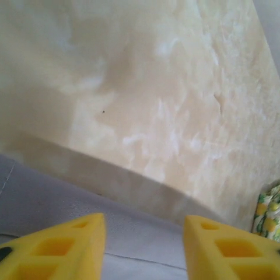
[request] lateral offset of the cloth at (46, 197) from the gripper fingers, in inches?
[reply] 1.9in left
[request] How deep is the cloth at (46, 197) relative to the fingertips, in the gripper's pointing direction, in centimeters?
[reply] 2.0cm
